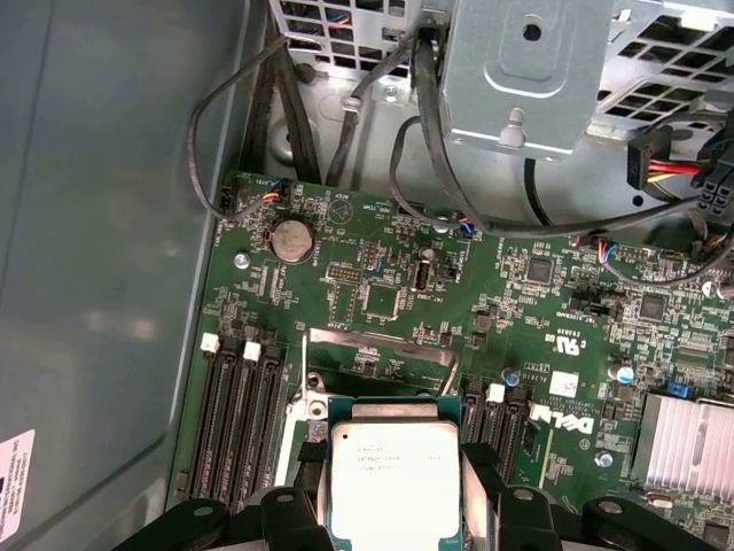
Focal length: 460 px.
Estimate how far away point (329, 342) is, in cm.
22.6
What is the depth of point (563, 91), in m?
0.142
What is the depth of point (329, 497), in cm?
13.9
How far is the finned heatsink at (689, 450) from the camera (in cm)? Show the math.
Actual size ≈ 4.2 cm
Opposite edges: (682, 491), (698, 403)
Size in the image = √((698 − 682)² + (491 − 403)²) = 89 px
Distance from the camera = focal length × actual size ÷ size in the image = 460 × 4.2 ÷ 89 = 21.7 cm
